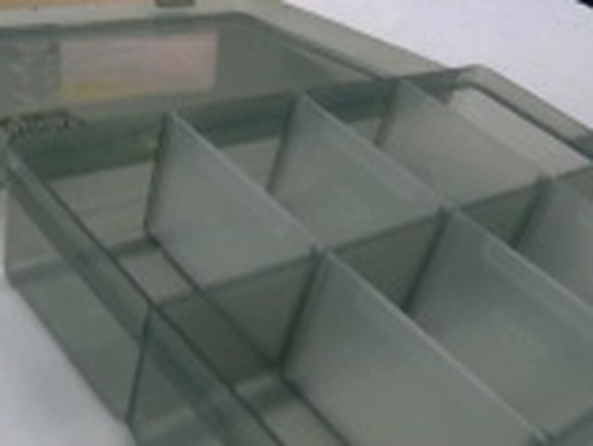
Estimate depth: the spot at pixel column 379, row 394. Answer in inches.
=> 7.4 in
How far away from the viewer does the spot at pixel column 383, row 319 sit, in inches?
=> 7.2 in
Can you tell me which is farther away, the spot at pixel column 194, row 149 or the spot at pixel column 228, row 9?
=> The spot at pixel column 228, row 9
